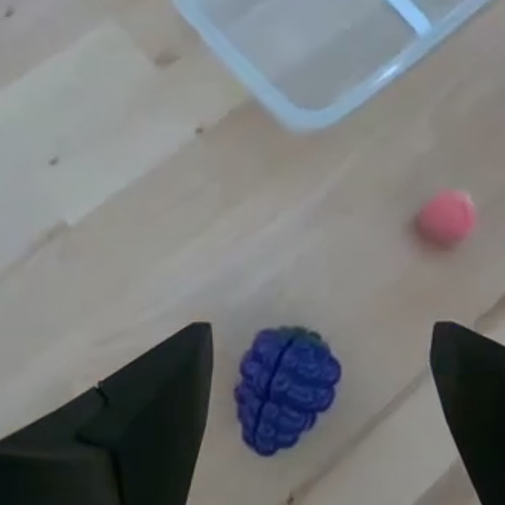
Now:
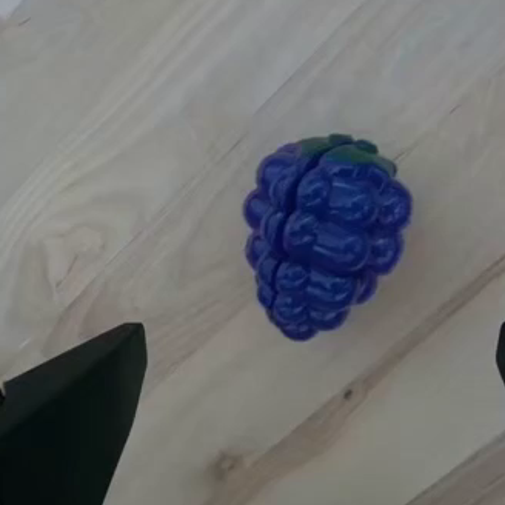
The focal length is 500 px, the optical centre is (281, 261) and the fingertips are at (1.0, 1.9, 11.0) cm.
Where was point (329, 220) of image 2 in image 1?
[297, 377]
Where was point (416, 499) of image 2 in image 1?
out of view
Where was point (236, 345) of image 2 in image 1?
[219, 460]
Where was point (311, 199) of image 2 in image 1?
[289, 364]
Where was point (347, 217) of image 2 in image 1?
[307, 376]
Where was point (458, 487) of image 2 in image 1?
out of view
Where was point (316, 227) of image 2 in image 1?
[290, 381]
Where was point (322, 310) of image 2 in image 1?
[286, 434]
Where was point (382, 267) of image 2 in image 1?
[323, 407]
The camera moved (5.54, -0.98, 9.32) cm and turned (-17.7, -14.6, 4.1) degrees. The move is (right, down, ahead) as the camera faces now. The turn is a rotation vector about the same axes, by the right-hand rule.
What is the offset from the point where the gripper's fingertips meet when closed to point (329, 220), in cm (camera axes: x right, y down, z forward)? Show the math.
Same point in image 1: (297, 377)
Lens distortion: small
Without the rotation = (297, 377) rotated by (17.7, 14.6, -4.1) degrees = (430, 215)
Disparity in x = 430 − 329 = 101 px
Pixels from centre = 430 − 281 = 149 px
Depth = (focal length × move right − pixels from centre × move ahead) ÷ disparity = (500 × 5.54 − 149 × 9.32) ÷ 101 = (2770 − 1388.68) ÷ 101 = 1381.32 ÷ 101 = 13.7 cm
Right of the camera = (x − centre x) × depth ÷ focal length = (329 − 281) × 13.7 ÷ 500 = 1.3 cm
Down from the camera = (y − centre y) × depth ÷ focal length = (220 − 261) × 13.7 ÷ 500 = -1.1 cm
From the fingertips = (right, down, depth) − fingertips = (1.3, -1.1, 13.7) − (1.0, 1.9, 11.0) = (0.3, -3.0, 2.7) cm
Between the fingers? no
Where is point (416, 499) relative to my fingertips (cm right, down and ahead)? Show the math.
Same point in image 1: out of view, so can't triangulate
Estimated depth ≈ 18.2 cm
Right of the camera = (x − centre x) × depth ÷ focal length = (416 − 281) × 18.2 ÷ 500 = 4.9 cm
Down from the camera = (y − centre y) × depth ÷ focal length = (499 − 261) × 18.2 ÷ 500 = 8.7 cm
From the fingertips = (right, down, depth) − fingertips = (4.9, 8.7, 18.2) − (1.0, 1.9, 11.0) = (3.9, 6.8, 7.2) cm
Between the fingers? no
